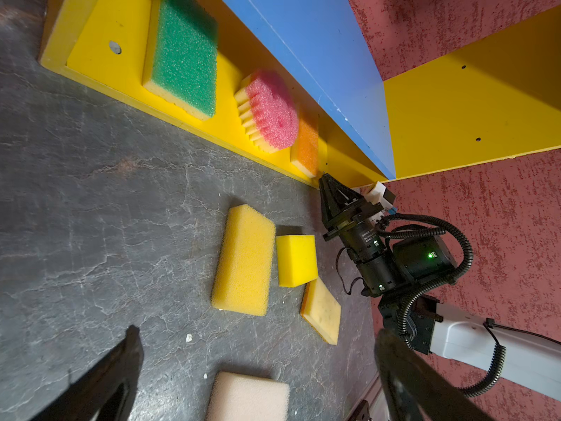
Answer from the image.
> If the image is turned a quarter turn clockwise, does the green sponge near (180,61) end up higher or lower than the golden rectangular foam sponge near (321,309)?
higher
> Relative to the gripper in the camera image, which side does the green sponge near (180,61) leave unoccupied, right or left?
right
> If the golden rectangular foam sponge near (321,309) and the bright yellow sponge near (244,269) were towed in a line straight toward the camera, would the golden rectangular foam sponge near (321,309) be in front?
no
> Stretching a string straight from the camera to each, which of the golden rectangular foam sponge near (321,309) or the green sponge near (180,61) needs less string?
the green sponge
